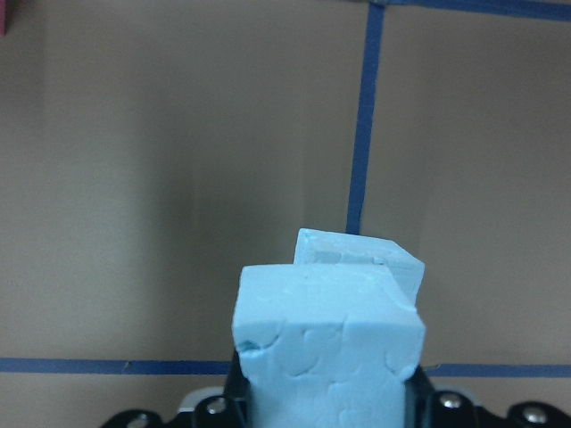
Operator: Can you tell how far point (168, 228) is from the camera in centimeters?
Robot: Around 25.6 cm.
Operator: For this image, determine the depth of point (500, 40). I need it in centimeters.
Robot: Around 25.2 cm.
Operator: Between point (525, 286) and point (283, 287), which is further from where the shot was taken?
Robot: Point (525, 286).
